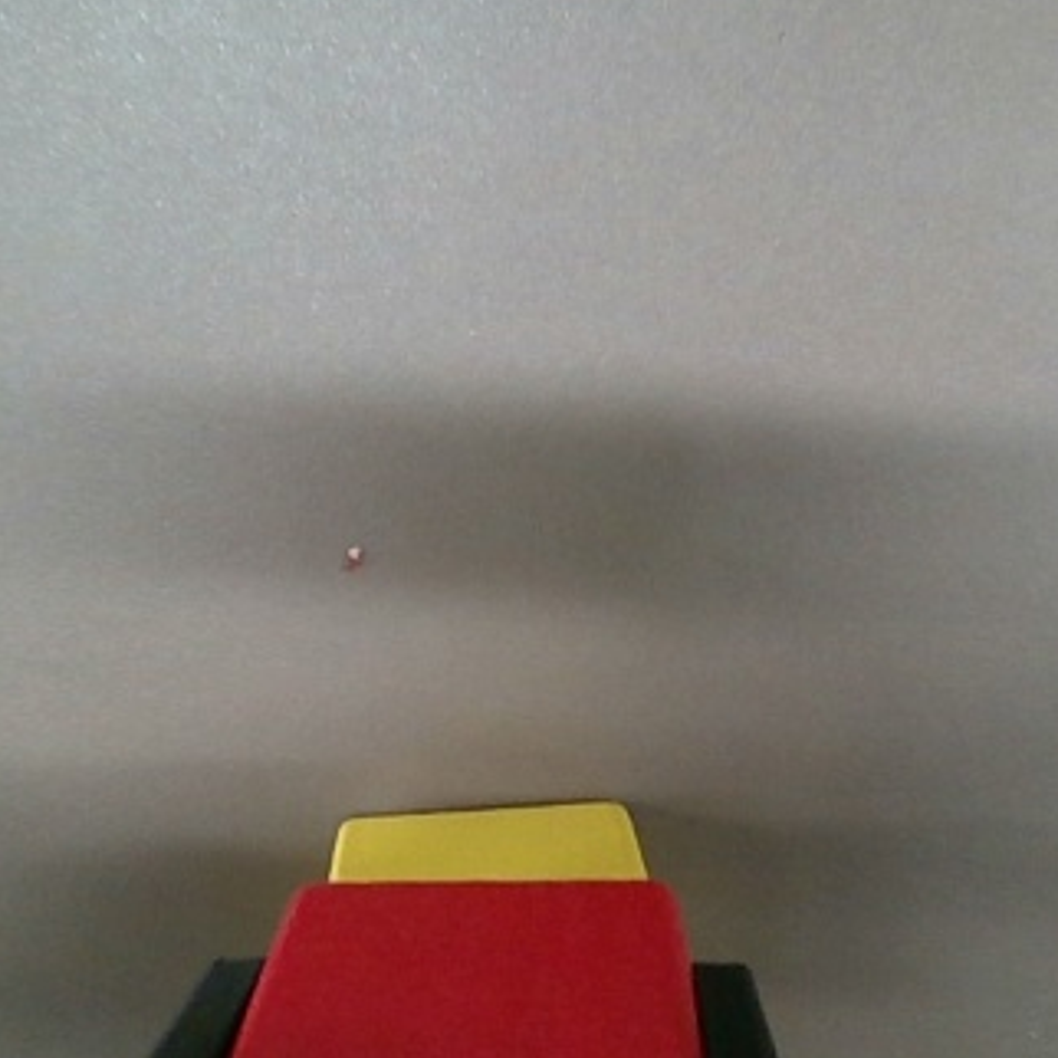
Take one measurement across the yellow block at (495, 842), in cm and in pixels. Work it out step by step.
Physical size ≈ 5.0 cm
Endpoints: (336, 842), (639, 842)
Size in pixels = 639 - 336 = 303 px
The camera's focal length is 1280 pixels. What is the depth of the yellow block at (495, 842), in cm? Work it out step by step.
Depth = focal length * physical size / size in pixels = 1280 * 5.0 / 303 = 21.1 cm
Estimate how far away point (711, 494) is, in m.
0.210
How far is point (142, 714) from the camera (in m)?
0.210
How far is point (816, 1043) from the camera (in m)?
0.237
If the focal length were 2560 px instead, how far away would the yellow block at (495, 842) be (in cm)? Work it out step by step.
Depth = focal length * physical size / size in pixels = 2560 * 5.0 / 303 = 42.2 cm
